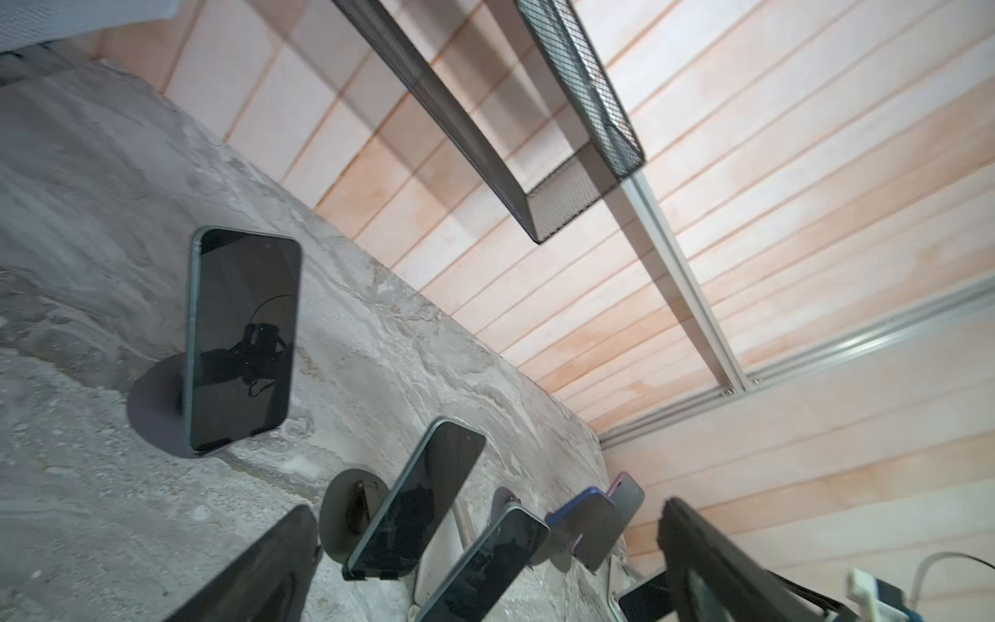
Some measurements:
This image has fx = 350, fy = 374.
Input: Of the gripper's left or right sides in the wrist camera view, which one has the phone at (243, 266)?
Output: Left.
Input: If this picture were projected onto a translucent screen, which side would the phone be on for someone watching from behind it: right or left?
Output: Right.
